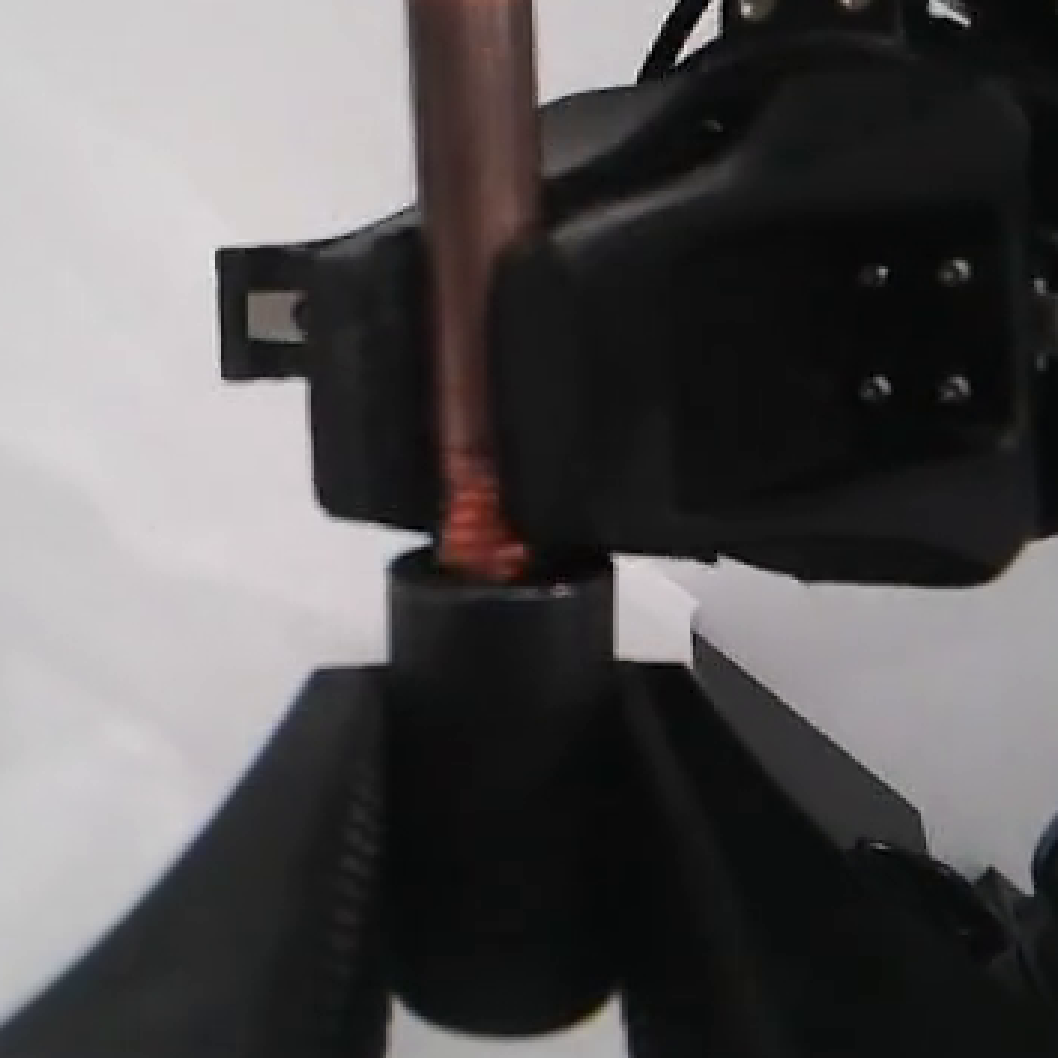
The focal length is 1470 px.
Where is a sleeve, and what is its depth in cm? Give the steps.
Location: (491, 913)
Edge pixels: (503, 1035), (515, 584)
Size in the image = √((515 − 503)² + (1035 − 584)²) = 451 px
Physical size ≈ 3.1 cm
Depth = focal length × physical size ÷ size in the image = 1470 × 3.1 ÷ 451 = 10.1 cm
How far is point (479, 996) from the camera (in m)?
0.10
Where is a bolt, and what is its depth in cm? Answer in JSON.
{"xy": [470, 222], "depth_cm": 10.6}
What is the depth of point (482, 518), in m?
0.11
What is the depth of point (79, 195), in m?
0.63
